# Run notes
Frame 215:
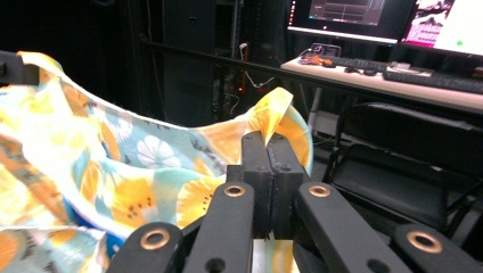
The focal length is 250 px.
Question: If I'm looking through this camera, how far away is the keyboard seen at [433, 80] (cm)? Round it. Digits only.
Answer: 108

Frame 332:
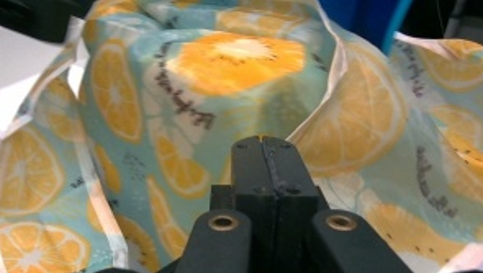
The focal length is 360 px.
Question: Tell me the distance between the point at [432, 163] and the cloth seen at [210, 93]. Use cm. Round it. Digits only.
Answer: 9

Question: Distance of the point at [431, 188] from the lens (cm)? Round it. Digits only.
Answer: 15

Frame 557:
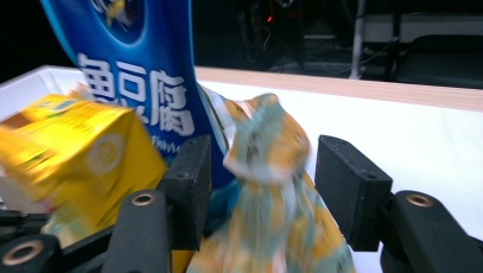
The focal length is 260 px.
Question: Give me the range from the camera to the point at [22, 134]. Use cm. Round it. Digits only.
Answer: 10

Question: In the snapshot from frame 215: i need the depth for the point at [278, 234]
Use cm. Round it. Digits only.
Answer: 8

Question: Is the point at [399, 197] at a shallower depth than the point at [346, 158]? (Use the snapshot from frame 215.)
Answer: yes

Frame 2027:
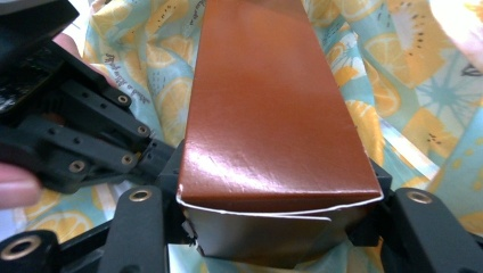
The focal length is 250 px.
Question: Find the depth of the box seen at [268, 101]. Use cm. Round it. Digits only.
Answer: 8

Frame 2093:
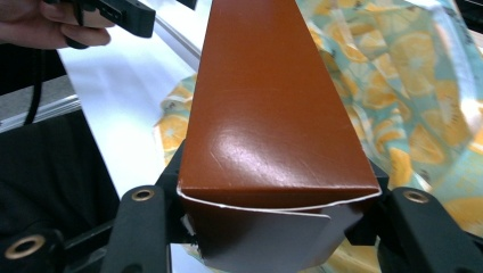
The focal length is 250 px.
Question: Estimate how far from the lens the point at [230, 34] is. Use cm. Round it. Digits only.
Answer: 12

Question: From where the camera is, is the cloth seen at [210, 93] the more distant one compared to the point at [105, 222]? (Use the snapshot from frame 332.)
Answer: no

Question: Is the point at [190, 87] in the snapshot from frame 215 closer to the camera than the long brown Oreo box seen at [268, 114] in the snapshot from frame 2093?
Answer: no

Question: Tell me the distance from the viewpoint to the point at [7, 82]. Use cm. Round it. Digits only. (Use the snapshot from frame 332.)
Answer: 48

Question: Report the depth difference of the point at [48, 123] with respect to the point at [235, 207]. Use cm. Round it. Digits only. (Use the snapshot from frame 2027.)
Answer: 4

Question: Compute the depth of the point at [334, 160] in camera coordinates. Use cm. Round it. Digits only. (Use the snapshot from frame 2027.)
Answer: 7

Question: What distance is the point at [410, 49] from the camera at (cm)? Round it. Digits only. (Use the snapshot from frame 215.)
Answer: 136

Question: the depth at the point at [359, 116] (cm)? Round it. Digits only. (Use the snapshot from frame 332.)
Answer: 13

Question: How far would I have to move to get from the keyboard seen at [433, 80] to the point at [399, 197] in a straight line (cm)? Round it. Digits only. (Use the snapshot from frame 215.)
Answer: 58

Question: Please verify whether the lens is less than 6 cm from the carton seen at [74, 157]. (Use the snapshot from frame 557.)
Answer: no

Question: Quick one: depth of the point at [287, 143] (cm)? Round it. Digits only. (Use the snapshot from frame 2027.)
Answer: 7

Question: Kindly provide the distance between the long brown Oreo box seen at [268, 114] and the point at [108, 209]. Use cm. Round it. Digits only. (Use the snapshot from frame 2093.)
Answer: 34

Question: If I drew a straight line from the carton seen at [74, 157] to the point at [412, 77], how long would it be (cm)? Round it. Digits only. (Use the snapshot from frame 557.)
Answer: 94

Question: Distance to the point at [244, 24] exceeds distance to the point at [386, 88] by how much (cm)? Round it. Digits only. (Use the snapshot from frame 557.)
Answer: 129

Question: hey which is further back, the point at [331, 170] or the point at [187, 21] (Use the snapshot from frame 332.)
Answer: point at [187, 21]

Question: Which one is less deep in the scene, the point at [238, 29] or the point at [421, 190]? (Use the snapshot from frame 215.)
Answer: point at [421, 190]

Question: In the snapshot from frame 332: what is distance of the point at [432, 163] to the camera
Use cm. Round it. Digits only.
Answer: 14

